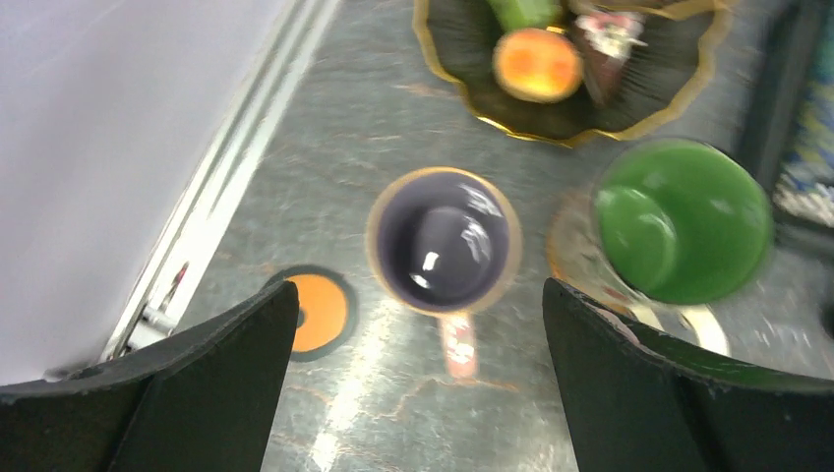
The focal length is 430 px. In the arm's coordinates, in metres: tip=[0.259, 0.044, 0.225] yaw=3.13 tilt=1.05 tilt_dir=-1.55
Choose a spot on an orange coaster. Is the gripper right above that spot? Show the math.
Orange coaster: pixel (328, 317)
Spot straight below the gripper: (428, 297)
Error right in the picture: about -0.089 m
Error up in the picture: about -0.013 m
Picture right, in the arm's axes = (cos(yaw), sin(yaw)) = (cos(3.13), sin(3.13)) = (-1.000, 0.012)
Picture up, in the arm's axes = (-sin(yaw), cos(yaw)) = (-0.012, -1.000)
Move = error right * picture right + error up * picture up = -0.089 * (-1.000, 0.012) + (-0.013) * (-0.012, -1.000) = (0.089, 0.012) m
Goal = tip + move = (0.259, 0.044) + (0.089, 0.012) = (0.348, 0.056) m
Distance to move = sqrt(0.089^2 + 0.012^2) = 0.090 m
Lined up (within 0.02 m)? 0.090 >= 0.02, so no
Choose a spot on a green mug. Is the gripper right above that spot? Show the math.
Green mug: pixel (682, 218)
Spot straight below the gripper: (428, 297)
Error right in the picture: about 0.187 m
Error up in the picture: about 0.057 m
Picture right, in the arm's axes = (cos(yaw), sin(yaw)) = (cos(3.13), sin(3.13)) = (-1.000, 0.012)
Picture up, in the arm's axes = (-sin(yaw), cos(yaw)) = (-0.012, -1.000)
Move = error right * picture right + error up * picture up = 0.187 * (-1.000, 0.012) + 0.057 * (-0.012, -1.000) = (-0.188, -0.055) m
Goal = tip + move = (0.259, 0.044) + (-0.188, -0.055) = (0.071, -0.011) m
Distance to move = sqrt((-0.188)^2 + (-0.055)^2) = 0.196 m
Lined up (within 0.02 m)? 0.196 >= 0.02, so no
